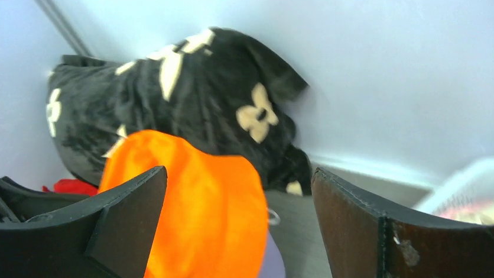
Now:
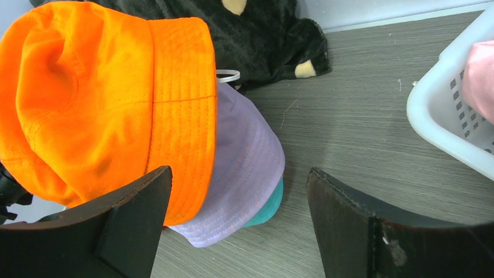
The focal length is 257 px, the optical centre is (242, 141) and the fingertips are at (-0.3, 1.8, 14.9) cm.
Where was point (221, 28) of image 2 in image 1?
[246, 152]
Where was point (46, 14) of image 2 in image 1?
[145, 137]
